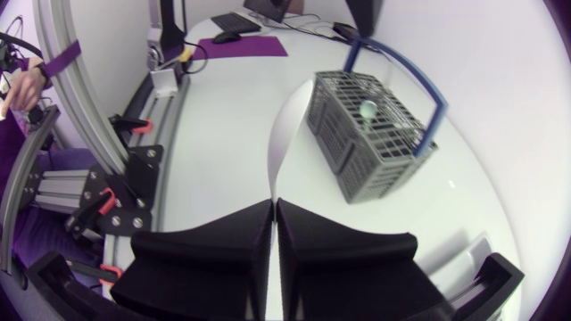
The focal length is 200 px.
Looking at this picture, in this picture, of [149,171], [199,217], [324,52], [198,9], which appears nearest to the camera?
[149,171]

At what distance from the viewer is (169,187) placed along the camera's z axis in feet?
0.99

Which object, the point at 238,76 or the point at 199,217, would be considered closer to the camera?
the point at 199,217

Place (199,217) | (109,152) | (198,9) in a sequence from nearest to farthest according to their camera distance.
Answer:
(109,152)
(199,217)
(198,9)

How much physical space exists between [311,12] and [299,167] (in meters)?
1.99

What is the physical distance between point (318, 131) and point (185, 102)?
325 mm

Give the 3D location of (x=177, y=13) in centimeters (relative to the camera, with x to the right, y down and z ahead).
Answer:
(-137.4, -187.4, 206.6)

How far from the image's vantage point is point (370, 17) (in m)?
0.11

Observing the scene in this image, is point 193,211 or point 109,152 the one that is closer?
point 109,152

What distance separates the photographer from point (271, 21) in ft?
3.45

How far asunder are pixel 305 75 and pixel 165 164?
1.554 feet

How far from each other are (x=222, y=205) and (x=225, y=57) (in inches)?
21.33

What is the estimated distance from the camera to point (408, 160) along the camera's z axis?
0.23 m

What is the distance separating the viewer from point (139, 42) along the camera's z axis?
1538 mm

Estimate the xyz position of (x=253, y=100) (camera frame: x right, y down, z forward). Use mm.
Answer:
(-57, -121, 479)

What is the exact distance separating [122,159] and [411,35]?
1081 mm

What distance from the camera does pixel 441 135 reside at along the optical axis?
487 mm

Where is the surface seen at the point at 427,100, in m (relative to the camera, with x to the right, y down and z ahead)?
(0.601, -0.200, 0.630)

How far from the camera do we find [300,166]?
1.180 feet

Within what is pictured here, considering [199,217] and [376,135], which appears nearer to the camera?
[376,135]

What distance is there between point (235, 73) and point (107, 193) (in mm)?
469

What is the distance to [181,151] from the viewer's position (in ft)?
1.17

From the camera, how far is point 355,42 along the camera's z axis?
0.31 metres
